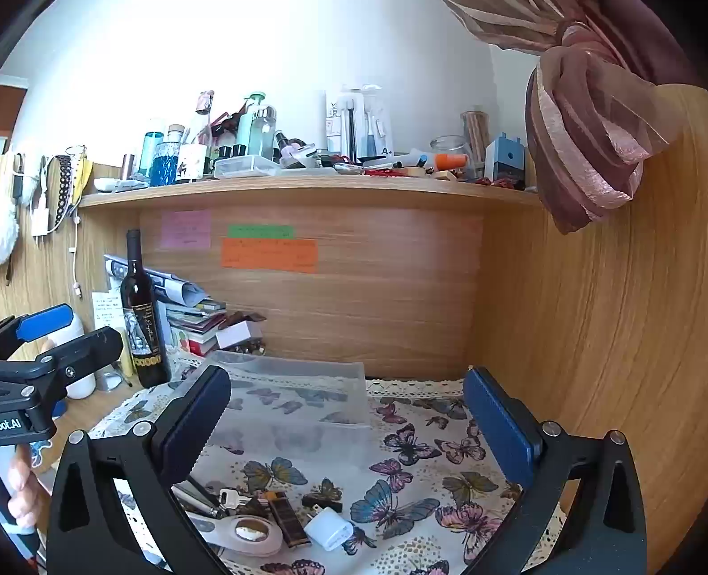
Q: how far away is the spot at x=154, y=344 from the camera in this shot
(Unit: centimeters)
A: 39.6 centimeters
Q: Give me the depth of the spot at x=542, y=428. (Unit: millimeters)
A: 60 millimeters
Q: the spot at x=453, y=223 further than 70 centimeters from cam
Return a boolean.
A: False
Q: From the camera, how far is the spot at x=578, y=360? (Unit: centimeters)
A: 20.3 centimeters
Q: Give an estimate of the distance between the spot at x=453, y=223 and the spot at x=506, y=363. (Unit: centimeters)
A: 27.6 centimeters
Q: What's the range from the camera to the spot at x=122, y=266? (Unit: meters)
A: 0.408 meters
